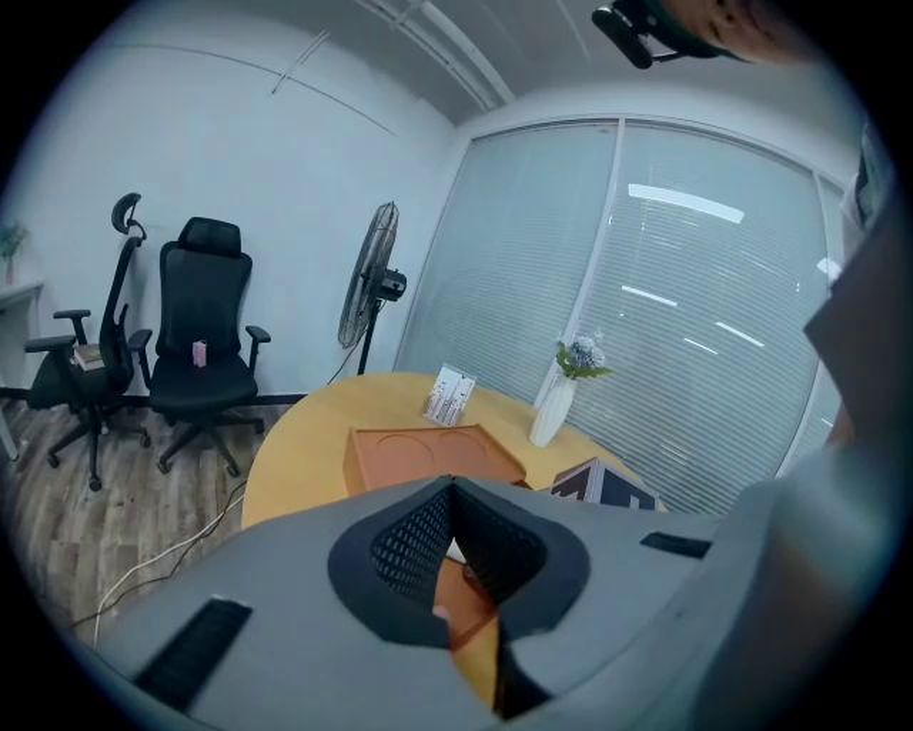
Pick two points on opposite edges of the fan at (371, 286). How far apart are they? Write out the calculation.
Physical size ≈ 26.9 cm
Edges: (351, 279), (400, 296)
Size in pixels = √((400 − 351)² + (296 − 279)²) = 52 px
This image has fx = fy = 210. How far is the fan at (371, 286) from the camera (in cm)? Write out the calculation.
Depth = focal length × physical size ÷ size in pixels = 210 × 26.9 ÷ 52 = 108.6 cm
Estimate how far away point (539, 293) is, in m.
0.993
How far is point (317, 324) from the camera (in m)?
1.376
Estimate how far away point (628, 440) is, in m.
0.719
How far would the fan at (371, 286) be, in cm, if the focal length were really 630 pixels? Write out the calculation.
Depth = focal length × physical size ÷ size in pixels = 630 × 26.9 ÷ 52 = 325.9 cm
